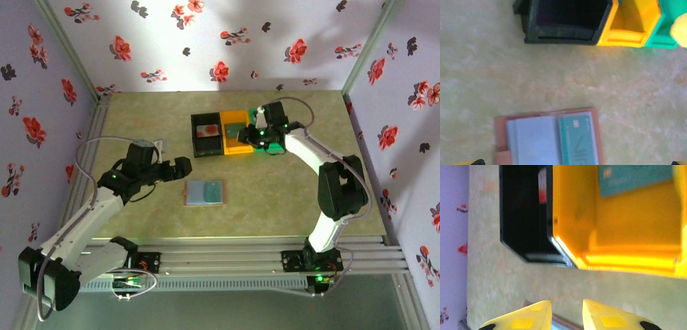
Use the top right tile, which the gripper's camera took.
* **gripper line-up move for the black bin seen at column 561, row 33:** Left by 25 mm, up by 23 mm
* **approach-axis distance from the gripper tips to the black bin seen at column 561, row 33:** 204 mm
